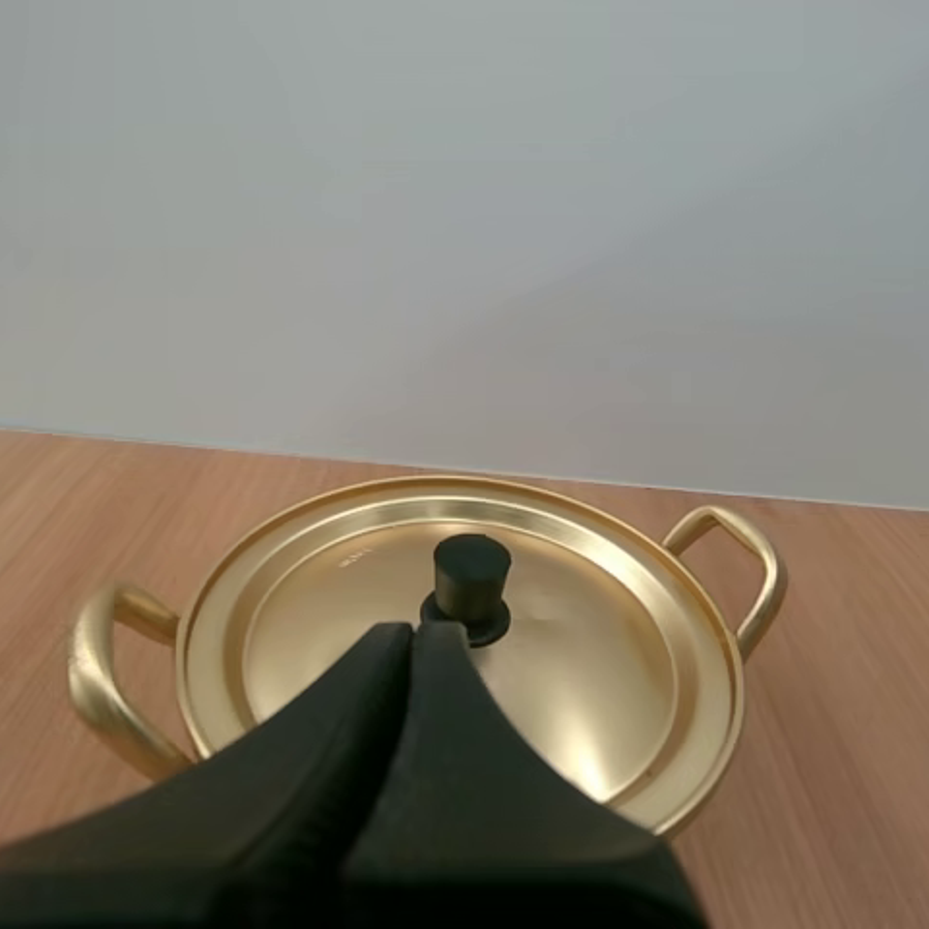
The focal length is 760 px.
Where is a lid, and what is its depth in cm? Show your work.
Location: (608, 666)
Endpoints: (201, 590), (739, 684)
Size in the image = √((739 − 201)² + (684 − 590)²) = 546 px
Real size ≈ 16.4 cm
Distance = focal length × real size ÷ size in the image = 760 × 16.4 ÷ 546 = 22.8 cm
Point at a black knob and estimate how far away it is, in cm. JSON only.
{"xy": [471, 562], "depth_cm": 21.4}
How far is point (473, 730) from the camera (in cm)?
8.1
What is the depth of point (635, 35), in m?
0.33
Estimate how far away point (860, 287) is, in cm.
39.1
